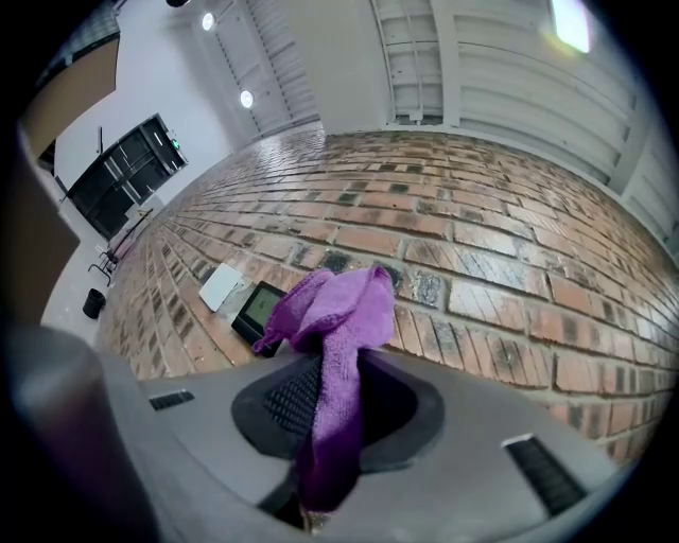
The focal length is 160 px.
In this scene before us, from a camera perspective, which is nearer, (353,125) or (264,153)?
(353,125)

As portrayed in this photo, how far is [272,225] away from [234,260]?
121 millimetres

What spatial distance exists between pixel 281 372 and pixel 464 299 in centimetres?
20.8

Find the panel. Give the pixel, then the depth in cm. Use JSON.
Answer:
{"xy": [259, 309], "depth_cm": 21.6}

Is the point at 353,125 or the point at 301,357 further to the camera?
the point at 353,125

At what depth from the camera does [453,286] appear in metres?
0.18

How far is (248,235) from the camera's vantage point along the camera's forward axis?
0.37 m

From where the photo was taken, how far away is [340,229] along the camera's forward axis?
11.61 inches

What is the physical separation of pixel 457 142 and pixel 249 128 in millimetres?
6551

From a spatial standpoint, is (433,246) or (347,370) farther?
(433,246)

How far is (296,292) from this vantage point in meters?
0.12

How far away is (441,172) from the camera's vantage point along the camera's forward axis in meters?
0.34

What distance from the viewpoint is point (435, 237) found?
0.23 metres

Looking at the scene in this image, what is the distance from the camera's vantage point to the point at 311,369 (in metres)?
0.08

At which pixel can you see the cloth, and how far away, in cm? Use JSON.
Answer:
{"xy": [341, 329], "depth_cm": 9.2}

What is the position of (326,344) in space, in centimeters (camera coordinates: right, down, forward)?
(-0.8, 4.5, 8.9)

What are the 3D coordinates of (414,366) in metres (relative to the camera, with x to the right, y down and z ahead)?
(0.037, 0.049, 0.069)

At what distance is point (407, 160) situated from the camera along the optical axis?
0.42 m

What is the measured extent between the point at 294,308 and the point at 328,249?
0.545 feet
